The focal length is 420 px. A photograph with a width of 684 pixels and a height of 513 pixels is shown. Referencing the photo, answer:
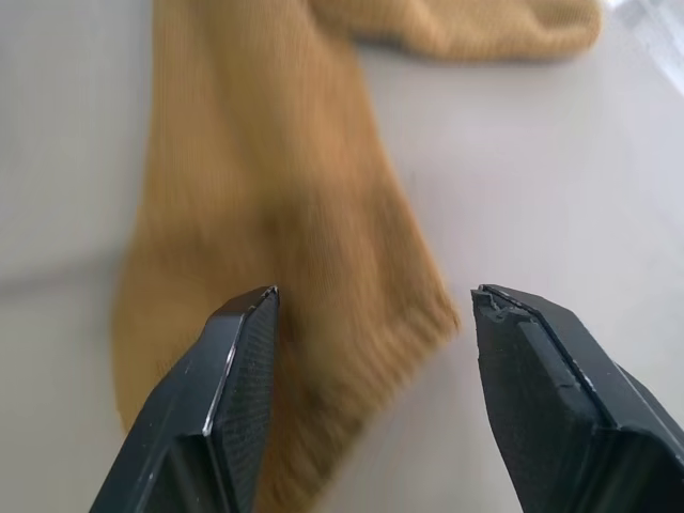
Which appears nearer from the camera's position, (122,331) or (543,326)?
(543,326)

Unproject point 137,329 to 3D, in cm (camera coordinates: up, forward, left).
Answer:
(-1.7, 9.7, 4.6)

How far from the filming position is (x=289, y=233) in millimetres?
105

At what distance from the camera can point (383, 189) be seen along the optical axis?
0.12m

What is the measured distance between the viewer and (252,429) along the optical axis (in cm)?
7.2

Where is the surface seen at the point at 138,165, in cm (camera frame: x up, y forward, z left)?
(2.4, 11.1, 5.3)

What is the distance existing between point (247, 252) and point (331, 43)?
82 mm

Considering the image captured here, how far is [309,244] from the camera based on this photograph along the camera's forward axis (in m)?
0.10

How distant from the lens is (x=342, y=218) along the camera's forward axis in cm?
10.6

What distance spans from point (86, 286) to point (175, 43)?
0.08 metres

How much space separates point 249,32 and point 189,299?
0.269 ft

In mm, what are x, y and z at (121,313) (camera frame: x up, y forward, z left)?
(-13, 98, 50)

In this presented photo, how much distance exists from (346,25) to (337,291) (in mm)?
101

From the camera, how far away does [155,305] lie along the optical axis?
0.325 feet

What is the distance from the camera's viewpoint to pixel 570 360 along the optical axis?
6.5cm

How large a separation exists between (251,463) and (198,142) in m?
0.09

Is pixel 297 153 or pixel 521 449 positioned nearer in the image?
pixel 521 449

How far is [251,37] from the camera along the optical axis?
124 millimetres

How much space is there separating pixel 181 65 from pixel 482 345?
116 millimetres

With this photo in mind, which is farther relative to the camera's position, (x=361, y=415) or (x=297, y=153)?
(x=297, y=153)

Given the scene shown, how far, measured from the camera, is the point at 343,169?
114 mm
